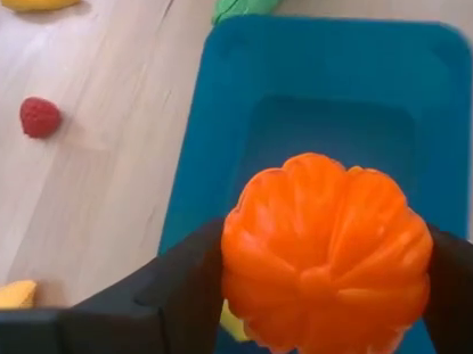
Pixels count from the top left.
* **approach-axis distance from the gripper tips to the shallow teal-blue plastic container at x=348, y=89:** 5.5 inches
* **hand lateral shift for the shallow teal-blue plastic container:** Right 1.4 inches
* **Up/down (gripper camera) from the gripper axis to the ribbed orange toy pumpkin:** Up
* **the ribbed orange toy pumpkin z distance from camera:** 3.3 inches
